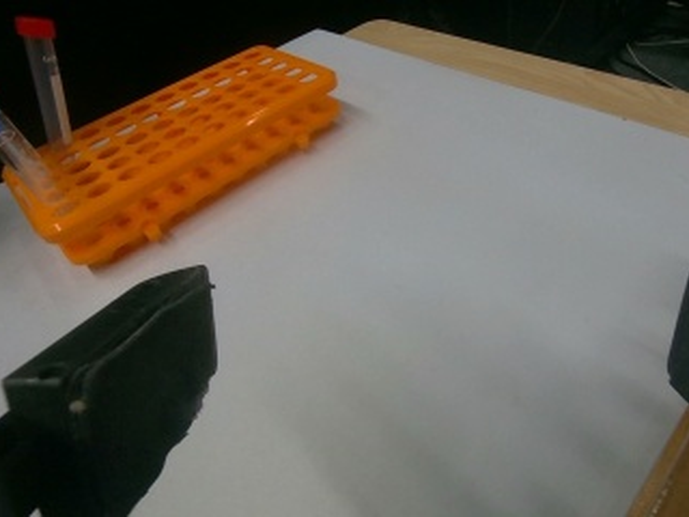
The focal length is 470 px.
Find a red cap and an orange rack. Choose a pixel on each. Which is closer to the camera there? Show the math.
Red cap: pixel (33, 26), depth ≈ 29.8 cm
Orange rack: pixel (160, 156), depth ≈ 33.7 cm
Depths: 29.8 < 33.7
Closer: red cap
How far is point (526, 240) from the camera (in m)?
0.290
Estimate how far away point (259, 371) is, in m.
0.253
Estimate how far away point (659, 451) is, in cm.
19.6
